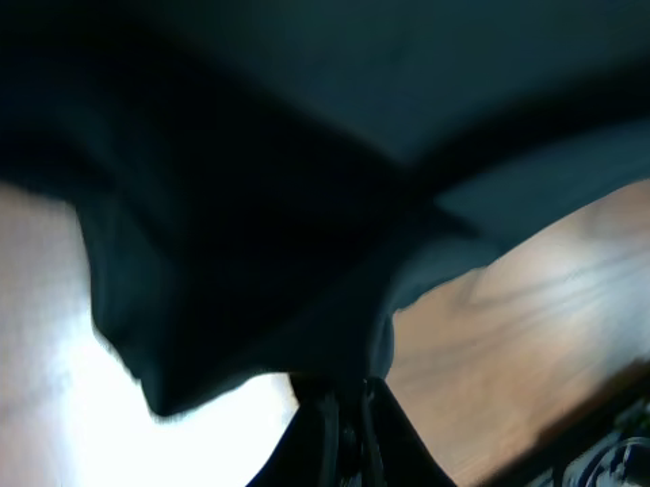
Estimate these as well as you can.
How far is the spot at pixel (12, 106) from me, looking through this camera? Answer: 16.5 centimetres
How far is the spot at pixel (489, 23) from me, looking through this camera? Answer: 26.5 centimetres
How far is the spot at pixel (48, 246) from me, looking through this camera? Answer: 18.3 centimetres
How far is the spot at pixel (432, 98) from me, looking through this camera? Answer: 25.7 centimetres
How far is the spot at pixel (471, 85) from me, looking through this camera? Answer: 26.8 centimetres
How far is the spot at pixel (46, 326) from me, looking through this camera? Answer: 18.8 centimetres
